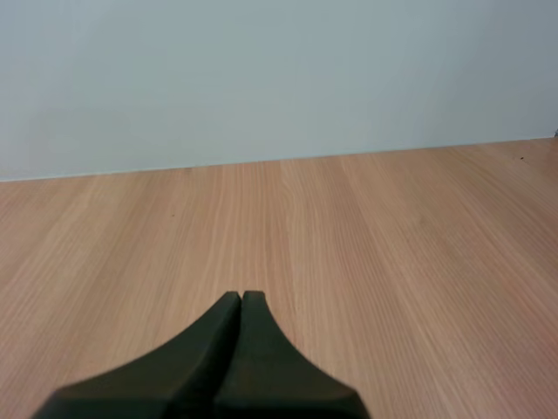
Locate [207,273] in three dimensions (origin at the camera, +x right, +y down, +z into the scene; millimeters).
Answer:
(-68, 56, 309)

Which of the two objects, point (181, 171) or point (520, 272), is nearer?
point (520, 272)

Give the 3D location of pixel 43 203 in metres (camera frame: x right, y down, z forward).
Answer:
(-0.306, -0.012, 0.431)

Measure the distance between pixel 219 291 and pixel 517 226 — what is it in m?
0.300

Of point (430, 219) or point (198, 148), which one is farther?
point (198, 148)

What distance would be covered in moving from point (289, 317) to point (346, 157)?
285 mm

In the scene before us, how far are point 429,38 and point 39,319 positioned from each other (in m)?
0.504

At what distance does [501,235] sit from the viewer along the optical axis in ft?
1.076

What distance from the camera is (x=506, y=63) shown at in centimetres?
43.2

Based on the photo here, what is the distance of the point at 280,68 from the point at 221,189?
0.554 feet

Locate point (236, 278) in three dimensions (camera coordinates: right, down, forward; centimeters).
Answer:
(-3.9, 5.9, 30.1)

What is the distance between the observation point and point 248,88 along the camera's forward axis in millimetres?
433

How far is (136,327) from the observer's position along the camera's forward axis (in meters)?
0.265

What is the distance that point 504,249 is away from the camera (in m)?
0.312

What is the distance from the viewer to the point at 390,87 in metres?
0.442

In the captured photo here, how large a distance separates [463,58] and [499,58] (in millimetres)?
47

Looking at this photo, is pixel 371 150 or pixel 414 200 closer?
pixel 414 200

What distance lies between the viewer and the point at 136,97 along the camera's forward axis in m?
0.431

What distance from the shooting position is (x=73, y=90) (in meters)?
0.420

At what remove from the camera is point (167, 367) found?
0.061 m

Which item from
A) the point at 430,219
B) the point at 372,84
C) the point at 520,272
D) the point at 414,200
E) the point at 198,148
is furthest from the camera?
the point at 198,148

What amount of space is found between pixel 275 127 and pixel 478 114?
28.5 cm

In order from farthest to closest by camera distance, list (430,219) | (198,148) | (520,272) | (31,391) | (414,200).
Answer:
(198,148) > (414,200) > (430,219) > (520,272) > (31,391)
